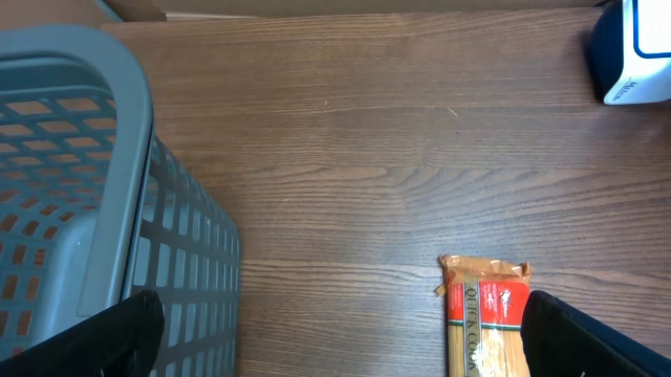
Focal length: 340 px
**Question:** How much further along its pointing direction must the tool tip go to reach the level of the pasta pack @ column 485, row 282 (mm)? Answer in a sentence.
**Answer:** The along-axis distance from the fingertips to the pasta pack @ column 485, row 282 works out to 208 mm.

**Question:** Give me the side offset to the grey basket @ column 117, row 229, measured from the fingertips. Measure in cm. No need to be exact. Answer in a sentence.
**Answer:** With respect to the gripper tips, the lateral displacement of the grey basket @ column 117, row 229 is 10 cm left.

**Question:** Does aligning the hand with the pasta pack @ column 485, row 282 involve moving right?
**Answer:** yes

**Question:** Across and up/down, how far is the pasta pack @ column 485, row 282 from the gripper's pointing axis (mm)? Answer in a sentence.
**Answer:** The alignment correction needed for the pasta pack @ column 485, row 282 in the end effector's frame is 157 mm right and 174 mm down.

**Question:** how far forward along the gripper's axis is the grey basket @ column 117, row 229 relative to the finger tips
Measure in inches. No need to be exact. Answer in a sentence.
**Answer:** Along the tool axis, the grey basket @ column 117, row 229 sits beyond the tool tip by 2 in.

